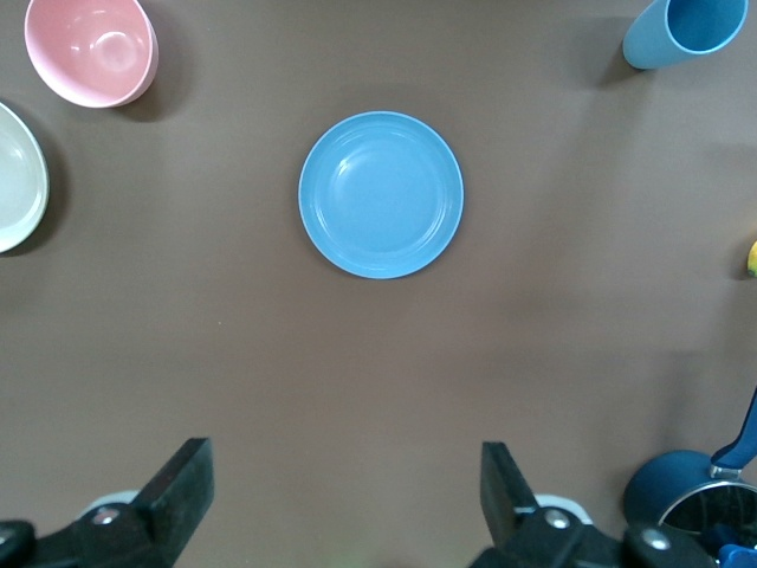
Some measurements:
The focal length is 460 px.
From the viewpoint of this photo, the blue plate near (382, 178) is 57 cm away.
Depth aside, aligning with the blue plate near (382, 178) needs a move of 2 cm to the right and 15 cm up.
